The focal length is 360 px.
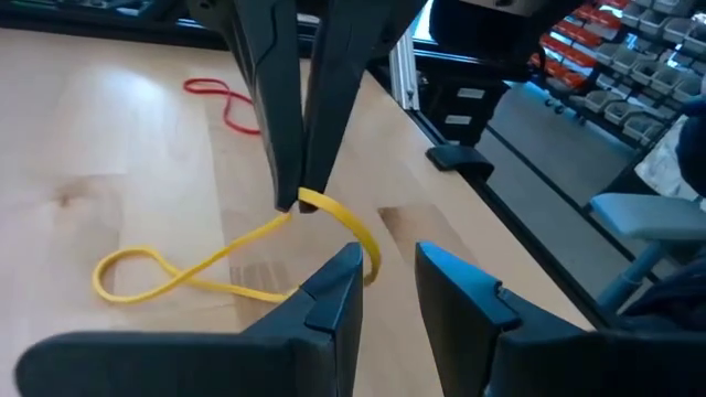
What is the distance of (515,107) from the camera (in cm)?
289.7

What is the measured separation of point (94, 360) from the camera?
3.6 centimetres

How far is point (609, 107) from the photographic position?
270.1 centimetres

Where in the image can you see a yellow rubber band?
(231, 253)

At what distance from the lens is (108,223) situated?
0.569 ft

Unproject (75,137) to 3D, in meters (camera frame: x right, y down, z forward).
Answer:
(-0.170, -0.040, 0.215)

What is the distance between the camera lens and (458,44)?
154 millimetres

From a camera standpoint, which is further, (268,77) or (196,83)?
(196,83)

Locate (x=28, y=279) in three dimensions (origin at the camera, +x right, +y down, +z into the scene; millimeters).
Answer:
(-133, 31, 144)

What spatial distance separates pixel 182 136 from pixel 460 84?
37.9 cm

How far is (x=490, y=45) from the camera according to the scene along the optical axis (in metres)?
0.154

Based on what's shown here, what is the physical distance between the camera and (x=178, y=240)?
0.176m

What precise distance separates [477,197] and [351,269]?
0.672 ft

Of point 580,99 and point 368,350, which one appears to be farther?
point 580,99

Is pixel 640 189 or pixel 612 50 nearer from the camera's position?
pixel 640 189

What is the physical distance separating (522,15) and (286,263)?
151mm

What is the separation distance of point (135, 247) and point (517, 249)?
0.718 feet

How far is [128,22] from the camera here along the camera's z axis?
32.1cm
